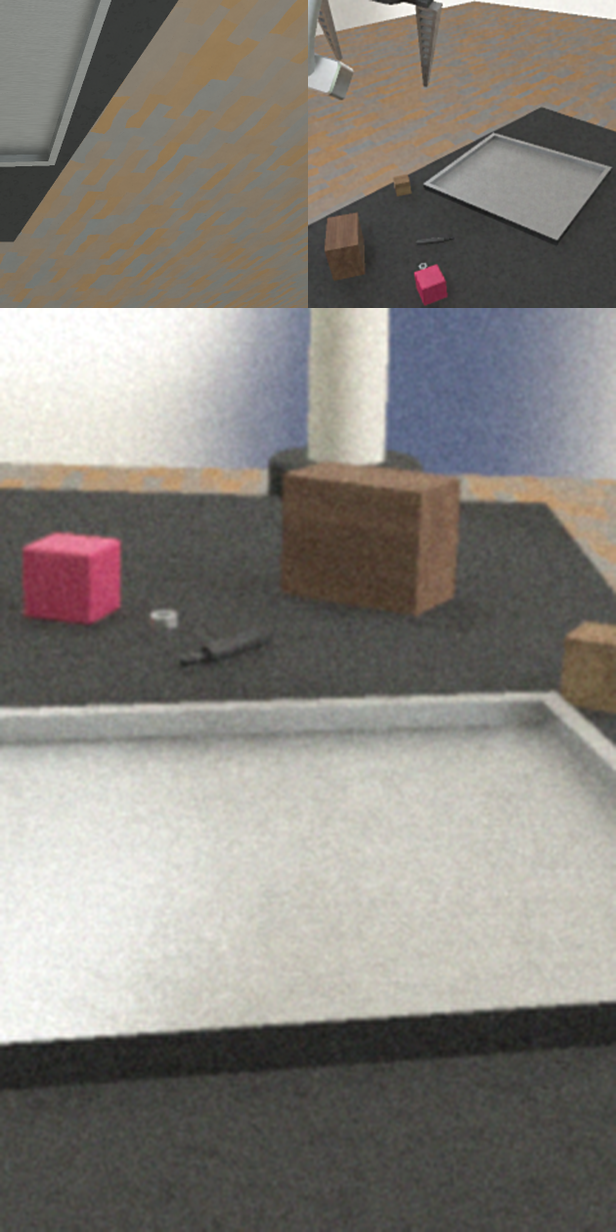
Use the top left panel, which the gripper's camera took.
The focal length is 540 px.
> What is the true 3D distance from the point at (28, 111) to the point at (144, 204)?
192 centimetres
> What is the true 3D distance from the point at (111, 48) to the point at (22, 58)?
7 centimetres
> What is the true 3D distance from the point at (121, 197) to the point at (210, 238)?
80 centimetres
